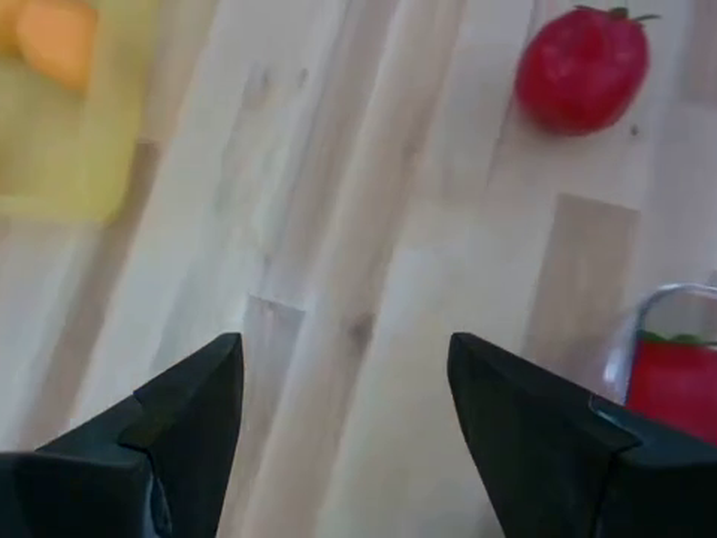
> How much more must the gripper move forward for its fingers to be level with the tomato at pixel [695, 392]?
About 8.5cm.
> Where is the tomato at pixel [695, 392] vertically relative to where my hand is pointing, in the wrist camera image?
Down by 6.6cm.
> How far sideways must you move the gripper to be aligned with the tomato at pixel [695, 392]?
Right by 16.3cm.
